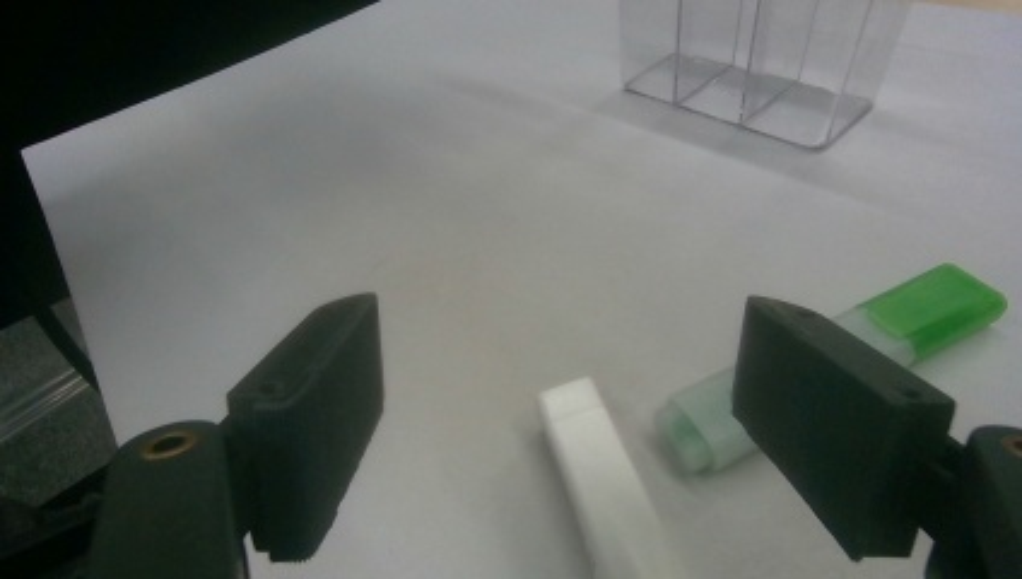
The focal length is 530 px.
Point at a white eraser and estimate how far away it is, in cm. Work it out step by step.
Pixel: (596, 471)
Edges: (571, 503), (638, 475)
Size in the image = √((638 − 571)² + (503 − 475)²) = 73 px
Actual size ≈ 2.0 cm
Distance = focal length × actual size / size in the image = 530 × 2.0 / 73 = 14.5 cm
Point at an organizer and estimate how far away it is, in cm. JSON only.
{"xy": [760, 61], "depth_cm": 24.7}
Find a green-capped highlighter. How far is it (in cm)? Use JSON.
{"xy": [929, 302], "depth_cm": 17.1}
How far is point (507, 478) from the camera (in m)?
0.168
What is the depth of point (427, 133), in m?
0.326
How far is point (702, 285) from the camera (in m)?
0.209
